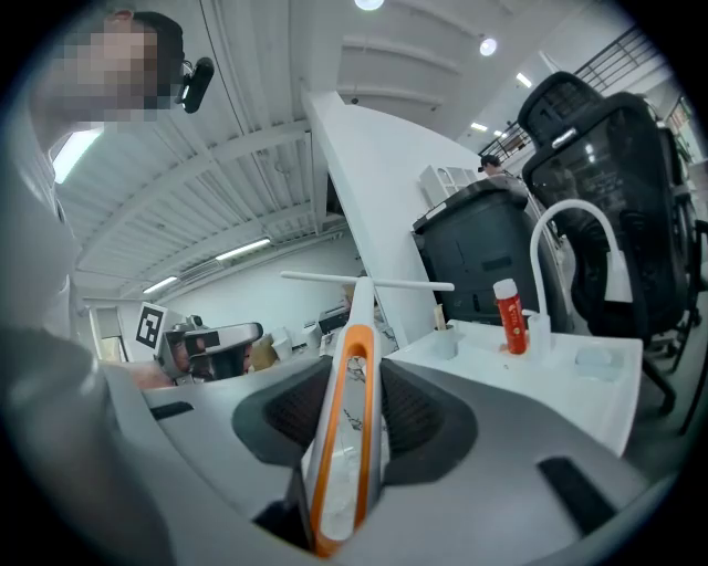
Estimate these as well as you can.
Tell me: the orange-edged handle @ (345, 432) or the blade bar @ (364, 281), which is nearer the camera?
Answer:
blade bar
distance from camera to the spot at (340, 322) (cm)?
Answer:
193.0
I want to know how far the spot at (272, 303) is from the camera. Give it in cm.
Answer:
403.3
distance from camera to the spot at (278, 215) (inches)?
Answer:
115.2
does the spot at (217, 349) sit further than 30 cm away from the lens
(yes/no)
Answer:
No
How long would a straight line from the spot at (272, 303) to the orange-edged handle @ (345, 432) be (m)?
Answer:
3.797
